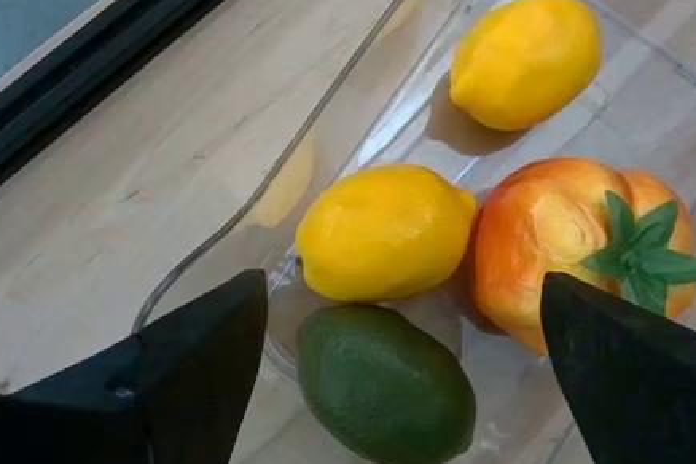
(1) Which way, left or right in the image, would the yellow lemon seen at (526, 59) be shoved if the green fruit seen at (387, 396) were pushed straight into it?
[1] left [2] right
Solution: 2
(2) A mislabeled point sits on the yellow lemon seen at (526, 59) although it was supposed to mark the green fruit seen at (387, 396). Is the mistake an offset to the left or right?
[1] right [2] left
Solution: 1
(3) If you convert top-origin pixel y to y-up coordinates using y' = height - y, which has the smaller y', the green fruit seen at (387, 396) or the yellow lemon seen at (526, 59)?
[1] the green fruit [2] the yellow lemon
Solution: 1
